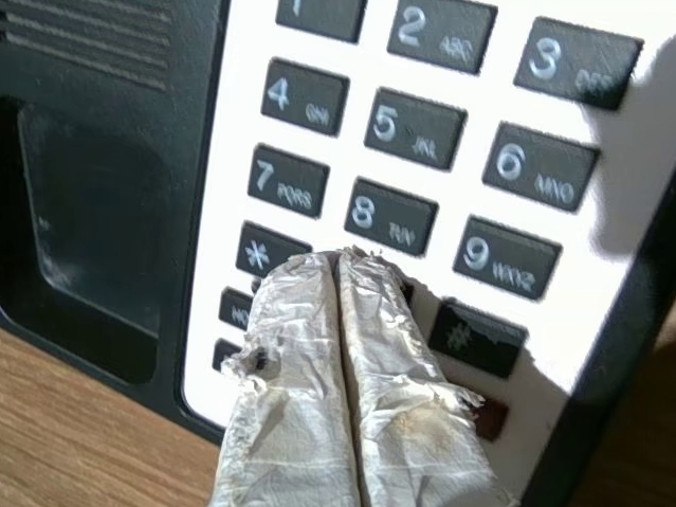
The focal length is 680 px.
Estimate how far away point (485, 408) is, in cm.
11.4
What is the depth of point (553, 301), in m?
0.102
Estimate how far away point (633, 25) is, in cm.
8.5
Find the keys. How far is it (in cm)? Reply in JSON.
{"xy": [421, 131], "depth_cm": 10.3}
